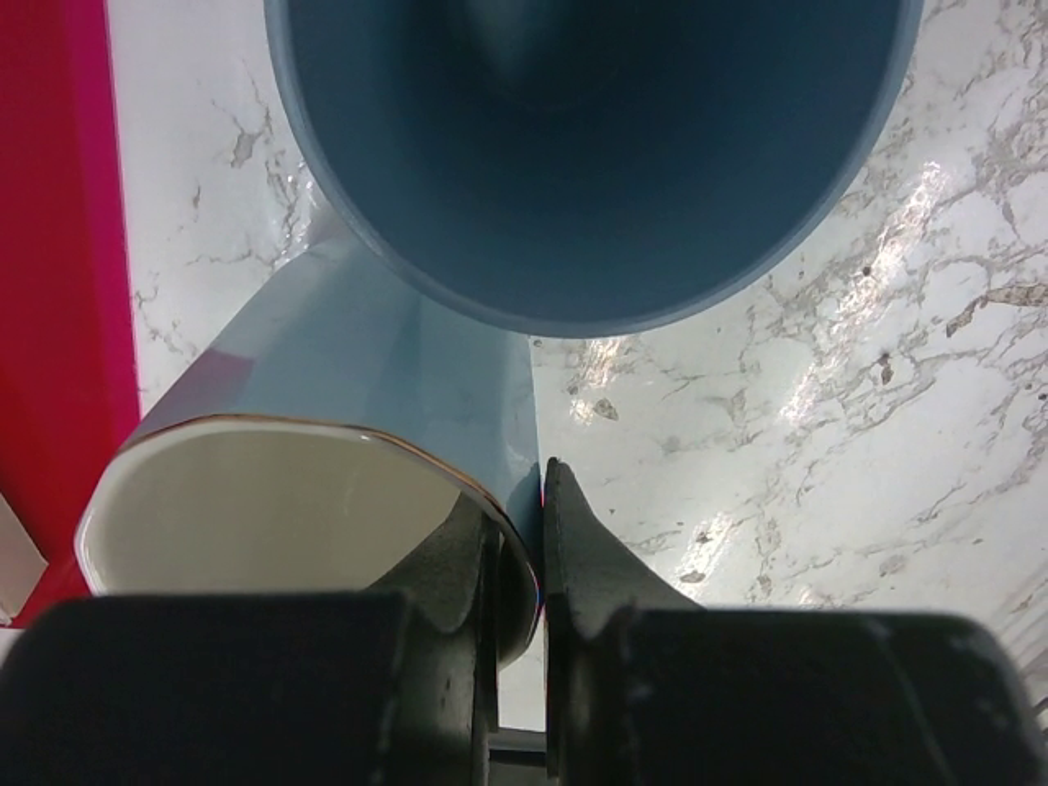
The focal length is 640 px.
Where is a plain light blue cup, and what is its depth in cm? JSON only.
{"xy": [573, 167], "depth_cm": 14.2}
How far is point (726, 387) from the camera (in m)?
0.23
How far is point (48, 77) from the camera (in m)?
0.17
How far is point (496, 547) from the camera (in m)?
0.09
